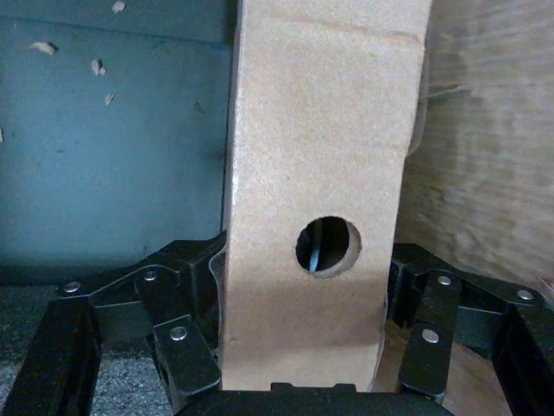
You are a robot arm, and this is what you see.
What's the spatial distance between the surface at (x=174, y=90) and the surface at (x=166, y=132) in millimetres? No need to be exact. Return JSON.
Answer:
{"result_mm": 30}
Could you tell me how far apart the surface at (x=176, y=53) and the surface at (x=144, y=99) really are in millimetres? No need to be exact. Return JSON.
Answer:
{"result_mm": 38}
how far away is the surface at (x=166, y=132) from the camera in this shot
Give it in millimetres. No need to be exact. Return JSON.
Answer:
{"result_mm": 273}
